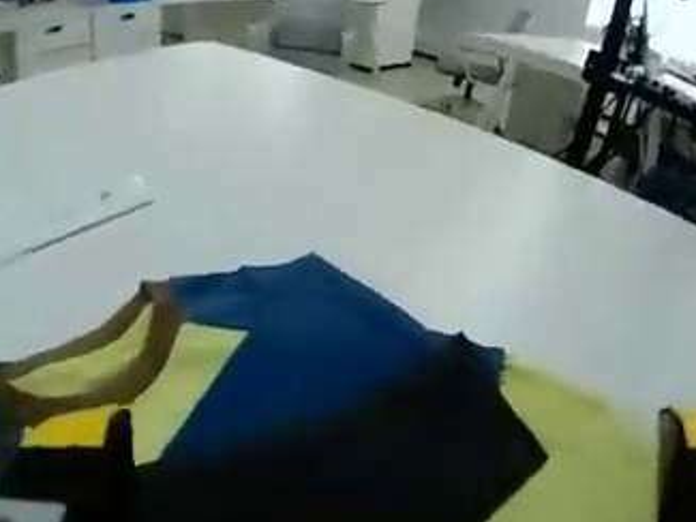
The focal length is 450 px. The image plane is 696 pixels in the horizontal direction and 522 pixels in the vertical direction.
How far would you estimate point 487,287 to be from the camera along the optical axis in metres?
0.322

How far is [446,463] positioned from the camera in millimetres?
200

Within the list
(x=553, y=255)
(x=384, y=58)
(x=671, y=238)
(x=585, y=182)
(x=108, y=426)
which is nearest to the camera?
(x=108, y=426)

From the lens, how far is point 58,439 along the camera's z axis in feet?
0.273

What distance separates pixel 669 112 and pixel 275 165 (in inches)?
21.83

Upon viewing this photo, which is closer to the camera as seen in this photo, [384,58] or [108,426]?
[108,426]

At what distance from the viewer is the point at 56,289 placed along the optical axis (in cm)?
26.6

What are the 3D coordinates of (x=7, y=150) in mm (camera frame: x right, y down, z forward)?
(-420, -121, 422)

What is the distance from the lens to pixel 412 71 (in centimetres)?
424.6

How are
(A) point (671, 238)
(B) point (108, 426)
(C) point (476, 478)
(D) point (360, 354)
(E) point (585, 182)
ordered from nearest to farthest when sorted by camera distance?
(B) point (108, 426) < (C) point (476, 478) < (D) point (360, 354) < (A) point (671, 238) < (E) point (585, 182)

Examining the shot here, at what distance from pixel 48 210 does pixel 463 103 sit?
3.224 m

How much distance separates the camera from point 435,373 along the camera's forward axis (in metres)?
0.243

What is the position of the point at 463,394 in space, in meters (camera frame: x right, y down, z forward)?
(0.061, 0.073, 0.232)

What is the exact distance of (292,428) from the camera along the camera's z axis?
21.0 cm

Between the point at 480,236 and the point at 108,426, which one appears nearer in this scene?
the point at 108,426

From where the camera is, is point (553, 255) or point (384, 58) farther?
point (384, 58)

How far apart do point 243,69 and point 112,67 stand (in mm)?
268

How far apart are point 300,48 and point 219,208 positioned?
2.420 metres

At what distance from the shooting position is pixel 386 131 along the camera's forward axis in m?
0.559

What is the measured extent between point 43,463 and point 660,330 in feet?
1.242

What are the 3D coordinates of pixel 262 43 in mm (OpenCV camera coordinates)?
(-545, -1302, 2486)

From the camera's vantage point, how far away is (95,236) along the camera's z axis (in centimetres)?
32.0

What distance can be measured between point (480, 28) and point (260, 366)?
5.175 m
